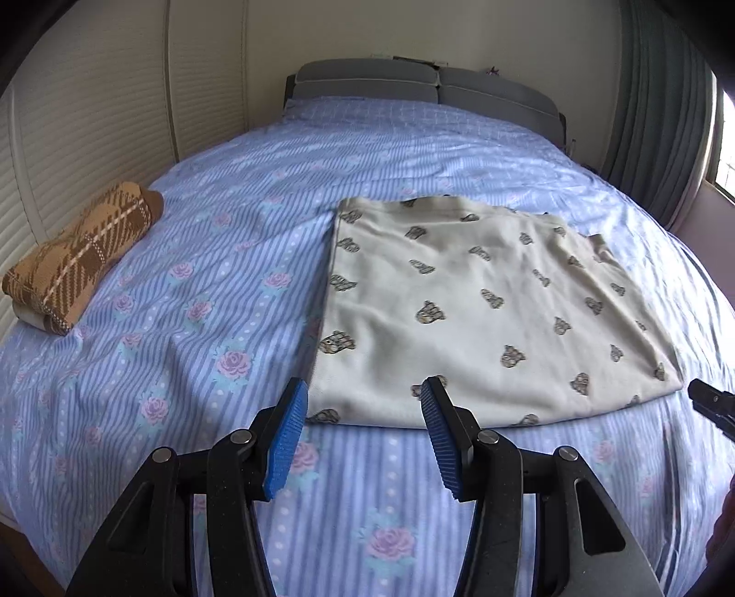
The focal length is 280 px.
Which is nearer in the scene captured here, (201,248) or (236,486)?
(236,486)

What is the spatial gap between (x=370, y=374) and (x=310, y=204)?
0.731 feet

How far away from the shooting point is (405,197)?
31.7cm

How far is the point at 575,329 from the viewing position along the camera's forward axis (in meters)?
0.195

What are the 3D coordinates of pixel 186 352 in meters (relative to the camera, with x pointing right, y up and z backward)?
(-0.122, -0.028, -0.167)

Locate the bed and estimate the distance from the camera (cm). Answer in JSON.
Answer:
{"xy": [207, 285], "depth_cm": 21.5}

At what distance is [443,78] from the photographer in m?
1.273

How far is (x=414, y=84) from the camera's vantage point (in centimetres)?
128.2

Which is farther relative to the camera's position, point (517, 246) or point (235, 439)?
point (517, 246)

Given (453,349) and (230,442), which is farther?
(453,349)

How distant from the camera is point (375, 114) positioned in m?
1.041

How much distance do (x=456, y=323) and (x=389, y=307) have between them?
0.163 feet

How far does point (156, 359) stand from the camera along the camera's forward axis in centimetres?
16.2

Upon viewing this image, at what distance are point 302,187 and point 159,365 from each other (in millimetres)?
296

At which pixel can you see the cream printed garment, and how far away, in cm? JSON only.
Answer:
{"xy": [483, 312], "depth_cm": 20.6}

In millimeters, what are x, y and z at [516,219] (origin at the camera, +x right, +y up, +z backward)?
(174, 106, -275)

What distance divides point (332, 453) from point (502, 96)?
2016mm

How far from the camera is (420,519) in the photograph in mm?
111

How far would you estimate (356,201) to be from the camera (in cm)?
28.6
